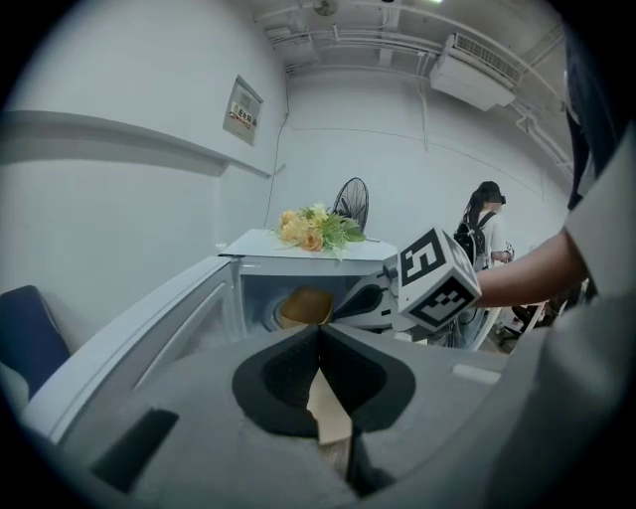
Figure out the depth difference between the spot at (x=276, y=169) and the closer spot at (x=193, y=309)
A. 155.9cm
B. 76.9cm
-> A. 155.9cm
Taking the spot at (x=197, y=247) as the closer one, how much farther is the spot at (x=314, y=176)?
A. 11.1cm
B. 63.5cm
C. 35.5cm
D. 19.8cm
-> B. 63.5cm
Camera distance of the spot at (x=212, y=214)?
A. 21.9cm
B. 63.5cm
C. 37.3cm
D. 108.0cm
-> D. 108.0cm
The spot at (x=200, y=258) vs the spot at (x=437, y=187): is the first one farther from the camera?
A. No
B. Yes
-> A. No
